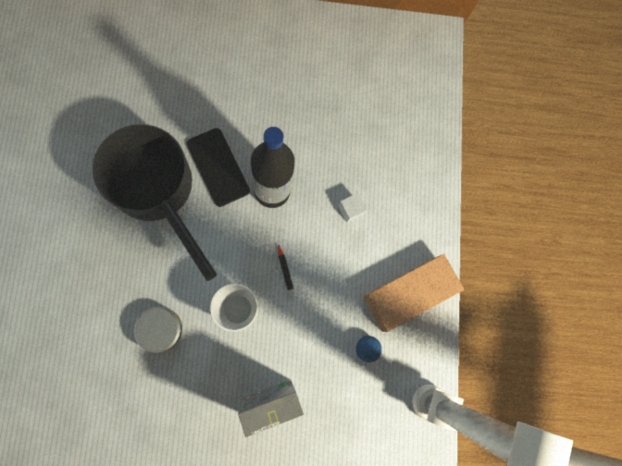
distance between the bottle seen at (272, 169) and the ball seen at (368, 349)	38.7 centimetres.
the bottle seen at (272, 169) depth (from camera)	81.8 centimetres.
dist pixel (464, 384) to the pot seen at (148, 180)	117.3 centimetres.
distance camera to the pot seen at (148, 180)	101.3 centimetres.
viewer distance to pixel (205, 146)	103.2 centimetres.
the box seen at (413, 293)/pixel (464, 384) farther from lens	Pixel (464, 384).
